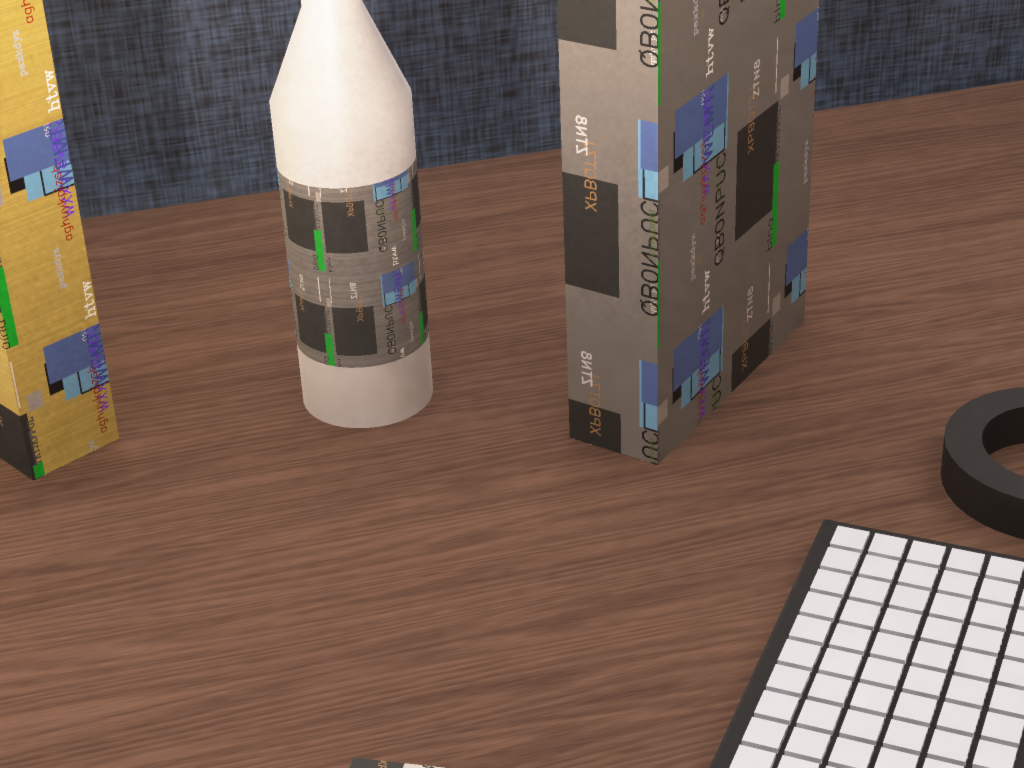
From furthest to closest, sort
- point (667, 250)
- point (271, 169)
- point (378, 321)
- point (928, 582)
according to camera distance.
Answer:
point (271, 169), point (378, 321), point (667, 250), point (928, 582)

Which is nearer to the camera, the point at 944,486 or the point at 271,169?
the point at 944,486

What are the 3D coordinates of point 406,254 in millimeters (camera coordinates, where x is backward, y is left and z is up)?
(-1028, 58, 71)

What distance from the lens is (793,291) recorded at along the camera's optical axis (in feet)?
3.689

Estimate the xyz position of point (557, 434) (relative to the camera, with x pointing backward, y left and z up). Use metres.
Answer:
(-1.054, -0.026, -0.028)

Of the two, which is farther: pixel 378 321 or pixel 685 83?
pixel 378 321

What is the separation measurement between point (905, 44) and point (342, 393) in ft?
2.113

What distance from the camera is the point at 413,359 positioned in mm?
1061

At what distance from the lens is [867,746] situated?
802 mm

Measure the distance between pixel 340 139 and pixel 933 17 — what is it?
66.9 centimetres

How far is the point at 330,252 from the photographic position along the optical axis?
3.318 ft

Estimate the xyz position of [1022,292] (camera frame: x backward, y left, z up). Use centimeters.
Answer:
(-117.3, -31.9, 5.7)

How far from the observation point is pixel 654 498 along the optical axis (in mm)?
997

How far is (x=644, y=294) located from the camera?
3.191 ft

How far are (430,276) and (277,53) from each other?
0.238 meters

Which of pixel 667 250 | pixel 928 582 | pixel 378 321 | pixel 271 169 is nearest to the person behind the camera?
pixel 928 582

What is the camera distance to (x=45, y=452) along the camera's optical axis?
3.390 feet

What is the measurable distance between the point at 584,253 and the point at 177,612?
0.911ft

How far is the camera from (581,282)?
0.993m

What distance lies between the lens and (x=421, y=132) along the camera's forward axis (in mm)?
1407

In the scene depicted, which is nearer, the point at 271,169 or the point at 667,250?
the point at 667,250

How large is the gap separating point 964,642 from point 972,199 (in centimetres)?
50.6

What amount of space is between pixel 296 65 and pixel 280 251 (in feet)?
0.985
